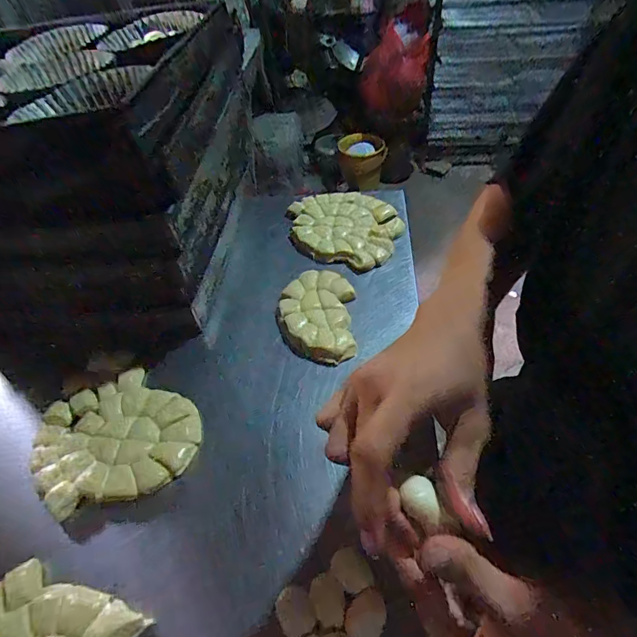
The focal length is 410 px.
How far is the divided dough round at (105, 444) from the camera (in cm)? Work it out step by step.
Edge pixels: (33, 480), (197, 408)
True size ≈ 22.7 cm
Size in pixels = √((197 - 33)² + (480 - 408)²) = 179 px
Depth = focal length · true size / size in pixels = 410 · 22.7 / 179 = 52.0 cm
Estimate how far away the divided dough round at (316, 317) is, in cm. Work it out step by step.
Edge pixels: (316, 269), (317, 363)
True size ≈ 14.4 cm
Size in pixels = √((317 - 316)² + (363 - 269)²) = 94 px
Depth = focal length · true size / size in pixels = 410 · 14.4 / 94 = 62.8 cm
